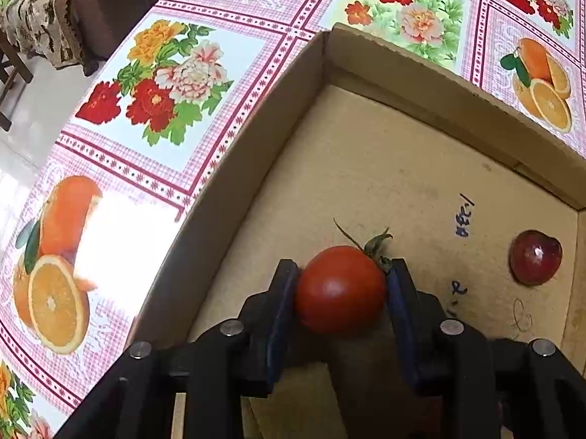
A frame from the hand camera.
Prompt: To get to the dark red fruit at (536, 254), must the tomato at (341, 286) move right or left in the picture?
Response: right

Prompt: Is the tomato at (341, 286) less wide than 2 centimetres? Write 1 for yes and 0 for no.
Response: 0

